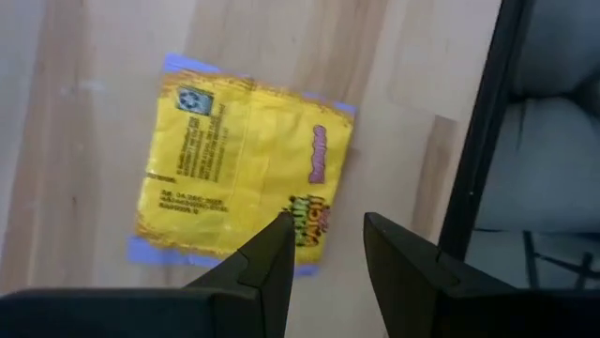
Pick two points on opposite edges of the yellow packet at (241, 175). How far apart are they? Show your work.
Actual size ≈ 7.7 cm
Opposite edges: (148, 157), (335, 194)
Size in pixels = √((335 − 148)² + (194 − 157)²) = 191 px
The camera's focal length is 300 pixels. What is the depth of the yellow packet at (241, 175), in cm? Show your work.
Distance from the camera = focal length × actual size / size in pixels = 300 × 7.7 / 191 = 12.1 cm
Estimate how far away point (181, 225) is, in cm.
11.9
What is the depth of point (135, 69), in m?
0.112
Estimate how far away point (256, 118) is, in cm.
12.3
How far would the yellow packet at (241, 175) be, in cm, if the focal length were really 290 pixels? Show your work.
Distance from the camera = focal length × actual size / size in pixels = 290 × 7.7 / 191 = 11.7 cm
